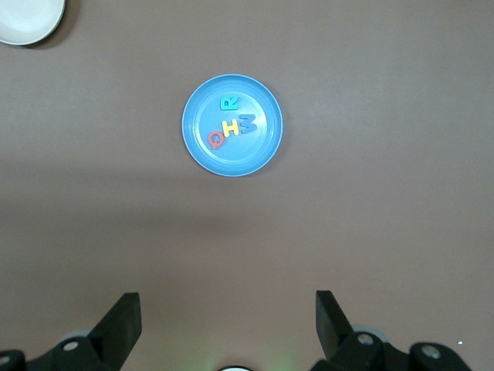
Edge to edge, how wide is the blue plate?
20.0 centimetres
